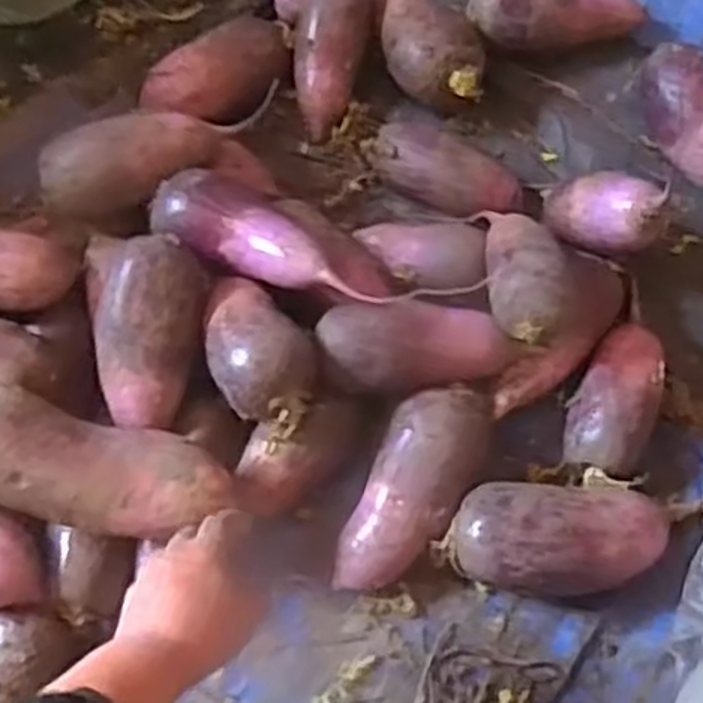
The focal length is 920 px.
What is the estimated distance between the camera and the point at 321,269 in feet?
2.229

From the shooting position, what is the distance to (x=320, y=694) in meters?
0.683

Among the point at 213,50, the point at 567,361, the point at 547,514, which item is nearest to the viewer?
the point at 547,514

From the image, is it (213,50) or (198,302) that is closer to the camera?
(198,302)

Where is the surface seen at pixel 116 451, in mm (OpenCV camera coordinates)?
(-159, 69, 643)

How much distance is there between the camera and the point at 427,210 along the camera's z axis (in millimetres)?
835

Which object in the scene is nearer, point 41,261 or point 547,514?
point 547,514

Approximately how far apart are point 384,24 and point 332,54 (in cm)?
5.6

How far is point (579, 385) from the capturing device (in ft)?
2.381

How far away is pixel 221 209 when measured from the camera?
0.708m

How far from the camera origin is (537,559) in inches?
25.48

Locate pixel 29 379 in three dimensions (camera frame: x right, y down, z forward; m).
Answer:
(-0.228, 0.021, 0.680)

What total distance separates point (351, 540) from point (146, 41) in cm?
54.3

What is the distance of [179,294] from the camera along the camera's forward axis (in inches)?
26.99

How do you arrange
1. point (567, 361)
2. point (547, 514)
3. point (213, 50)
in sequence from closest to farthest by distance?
point (547, 514) < point (567, 361) < point (213, 50)

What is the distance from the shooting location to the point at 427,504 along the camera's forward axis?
674 mm

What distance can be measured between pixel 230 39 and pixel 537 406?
1.400ft

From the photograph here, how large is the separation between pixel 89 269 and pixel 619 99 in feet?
1.647

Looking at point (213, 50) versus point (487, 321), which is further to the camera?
point (213, 50)

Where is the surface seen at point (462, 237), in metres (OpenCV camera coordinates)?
(0.093, -0.094, 0.760)

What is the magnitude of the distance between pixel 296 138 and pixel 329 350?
267 millimetres

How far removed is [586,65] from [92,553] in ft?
2.077

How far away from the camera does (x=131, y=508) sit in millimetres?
639
